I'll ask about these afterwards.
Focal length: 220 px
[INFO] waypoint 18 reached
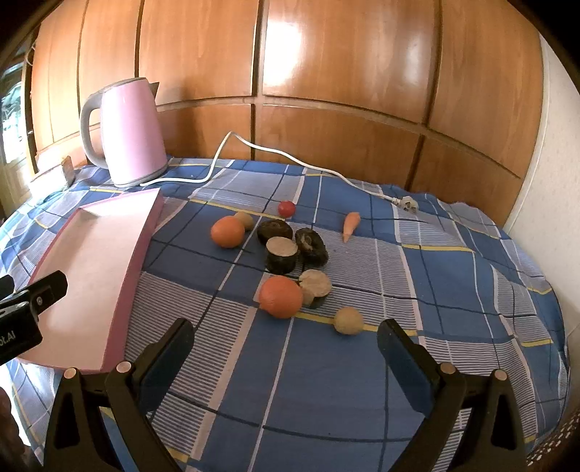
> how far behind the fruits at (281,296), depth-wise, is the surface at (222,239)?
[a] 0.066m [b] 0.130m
a
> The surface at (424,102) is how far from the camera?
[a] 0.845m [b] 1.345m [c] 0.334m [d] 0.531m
c
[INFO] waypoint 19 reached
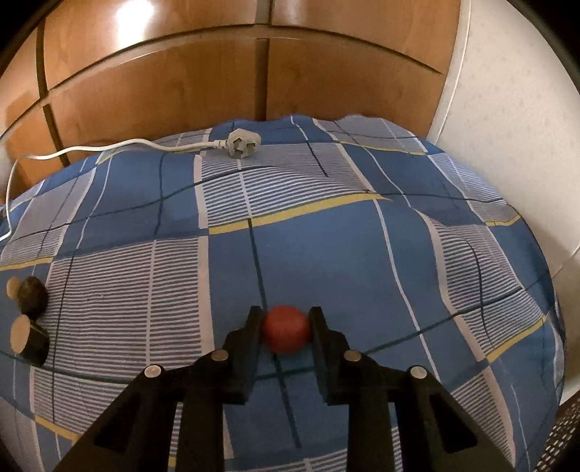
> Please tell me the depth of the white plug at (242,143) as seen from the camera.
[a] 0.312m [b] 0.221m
b
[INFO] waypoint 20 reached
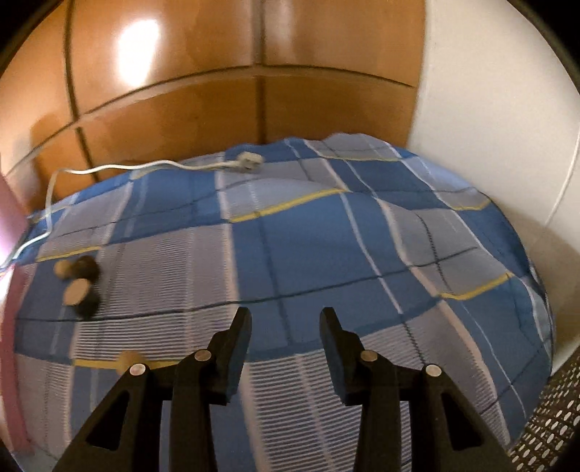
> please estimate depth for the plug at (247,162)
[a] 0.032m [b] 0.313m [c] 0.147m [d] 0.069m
b
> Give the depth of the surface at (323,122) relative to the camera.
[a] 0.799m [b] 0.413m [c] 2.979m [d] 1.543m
b
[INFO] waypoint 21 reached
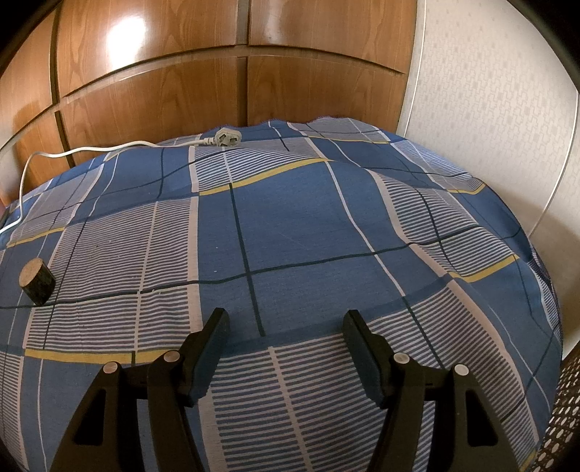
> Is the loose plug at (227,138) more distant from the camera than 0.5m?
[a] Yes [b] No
b
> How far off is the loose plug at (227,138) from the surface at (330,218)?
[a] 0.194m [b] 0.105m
a
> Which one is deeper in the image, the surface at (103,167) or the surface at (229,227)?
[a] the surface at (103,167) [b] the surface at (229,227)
a
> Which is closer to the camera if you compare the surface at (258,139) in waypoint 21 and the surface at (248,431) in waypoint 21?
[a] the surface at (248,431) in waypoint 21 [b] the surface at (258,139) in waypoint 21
a
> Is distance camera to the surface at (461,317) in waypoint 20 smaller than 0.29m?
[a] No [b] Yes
b
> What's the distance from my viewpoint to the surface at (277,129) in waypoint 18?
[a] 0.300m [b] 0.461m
b
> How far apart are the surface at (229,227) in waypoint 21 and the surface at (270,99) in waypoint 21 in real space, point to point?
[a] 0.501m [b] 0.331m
b
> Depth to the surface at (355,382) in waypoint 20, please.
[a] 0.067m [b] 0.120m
a
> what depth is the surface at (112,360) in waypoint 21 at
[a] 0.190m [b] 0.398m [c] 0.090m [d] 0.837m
c
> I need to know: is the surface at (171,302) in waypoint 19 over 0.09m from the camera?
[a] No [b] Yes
b
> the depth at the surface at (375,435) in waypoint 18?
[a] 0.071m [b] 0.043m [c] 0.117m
c
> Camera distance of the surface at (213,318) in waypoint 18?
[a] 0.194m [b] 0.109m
a
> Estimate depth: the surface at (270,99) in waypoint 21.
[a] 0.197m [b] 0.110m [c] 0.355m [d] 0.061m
c
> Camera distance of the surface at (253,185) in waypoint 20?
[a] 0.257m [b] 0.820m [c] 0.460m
a
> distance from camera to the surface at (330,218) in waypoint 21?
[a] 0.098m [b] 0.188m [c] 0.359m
b
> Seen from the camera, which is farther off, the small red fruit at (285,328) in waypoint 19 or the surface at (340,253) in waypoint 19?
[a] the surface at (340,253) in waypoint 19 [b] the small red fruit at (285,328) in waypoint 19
a
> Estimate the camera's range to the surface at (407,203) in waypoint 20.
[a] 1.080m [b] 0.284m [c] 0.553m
b
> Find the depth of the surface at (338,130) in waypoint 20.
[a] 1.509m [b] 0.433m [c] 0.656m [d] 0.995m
b
